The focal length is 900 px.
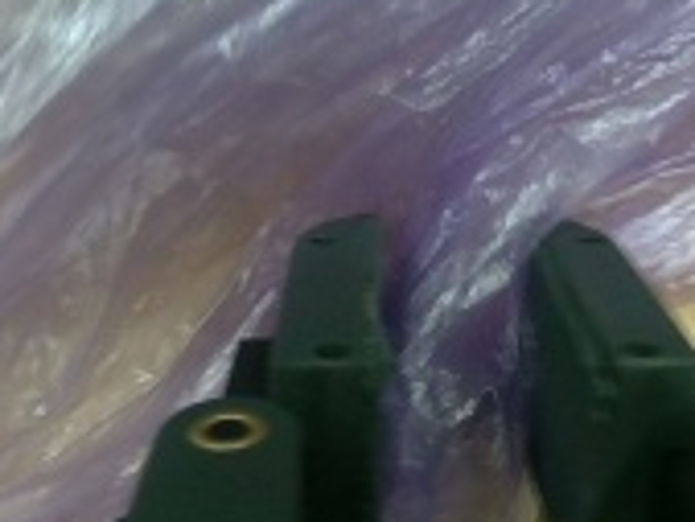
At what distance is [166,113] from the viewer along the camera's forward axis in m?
0.125

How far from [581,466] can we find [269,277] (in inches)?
1.84

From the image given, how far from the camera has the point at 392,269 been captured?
0.343 feet

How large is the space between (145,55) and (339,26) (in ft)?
0.093

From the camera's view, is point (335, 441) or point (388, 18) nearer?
point (335, 441)

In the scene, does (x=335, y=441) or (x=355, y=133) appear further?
(x=355, y=133)

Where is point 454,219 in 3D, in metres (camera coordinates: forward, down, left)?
(0.107, -0.005, -0.013)

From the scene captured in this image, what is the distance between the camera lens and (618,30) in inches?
4.87

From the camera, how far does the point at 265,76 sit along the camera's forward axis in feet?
0.417

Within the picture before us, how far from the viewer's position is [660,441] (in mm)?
74

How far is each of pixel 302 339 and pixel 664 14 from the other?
7.8 cm

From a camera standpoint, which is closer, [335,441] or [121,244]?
[335,441]

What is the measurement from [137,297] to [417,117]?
44 millimetres

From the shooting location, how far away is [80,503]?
9.8cm

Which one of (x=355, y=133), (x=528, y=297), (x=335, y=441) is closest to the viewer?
(x=335, y=441)

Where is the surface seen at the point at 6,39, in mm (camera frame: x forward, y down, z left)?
(138, -34, 52)

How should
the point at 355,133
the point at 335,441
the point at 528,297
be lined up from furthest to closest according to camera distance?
the point at 355,133 > the point at 528,297 > the point at 335,441

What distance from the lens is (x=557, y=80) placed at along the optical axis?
119 millimetres

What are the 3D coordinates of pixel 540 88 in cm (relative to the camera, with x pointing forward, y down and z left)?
(11.9, -2.3, -2.6)

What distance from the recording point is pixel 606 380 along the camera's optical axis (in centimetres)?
7.4

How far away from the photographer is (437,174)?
113 millimetres

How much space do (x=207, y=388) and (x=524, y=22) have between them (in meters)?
0.068
